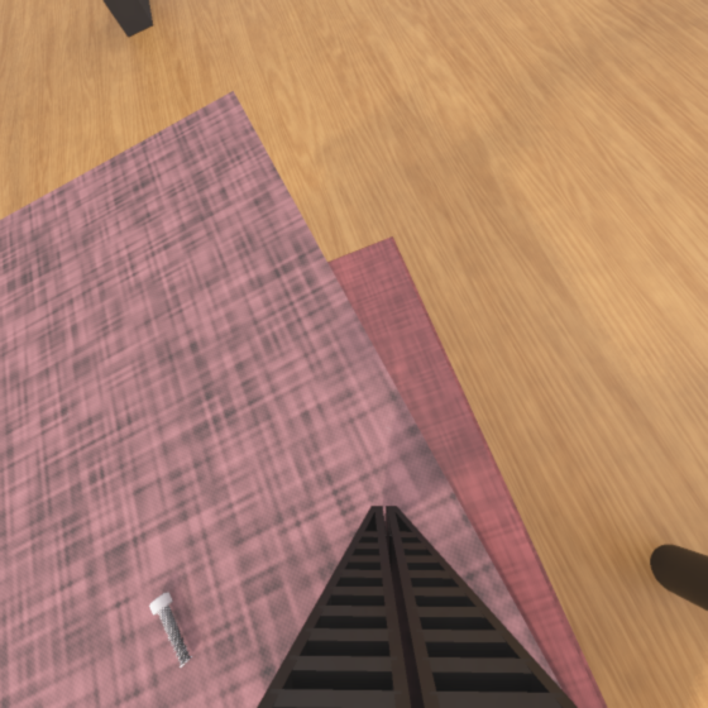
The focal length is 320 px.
* **axial distance tip to the surface at [481, 441]:** 0.8 in
* **fingertip move to the bolt:** 3.5 in to the left, 1.9 in down, 0.1 in forward
* **remaining TCP advance to the surface at [178, 228]:** 4.1 in
* **planar fingertip move to the surface at [178, 228]:** 5.2 in to the left, 5.6 in up
* **lateral correction for the surface at [481, 441]:** 1.8 in to the right
* **horizontal and vertical gripper correction for the surface at [403, 364]:** 0.5 in to the right, 2.3 in up
* **forward reach from the gripper tips to the surface at [403, 364]:** 1.6 in
